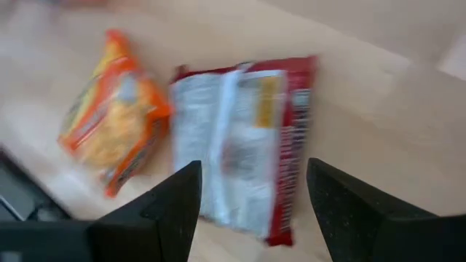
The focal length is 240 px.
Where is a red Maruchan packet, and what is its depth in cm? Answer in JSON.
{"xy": [240, 121], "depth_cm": 16.7}
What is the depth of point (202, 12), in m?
0.204
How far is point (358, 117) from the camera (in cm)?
16.7
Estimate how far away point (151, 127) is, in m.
0.214
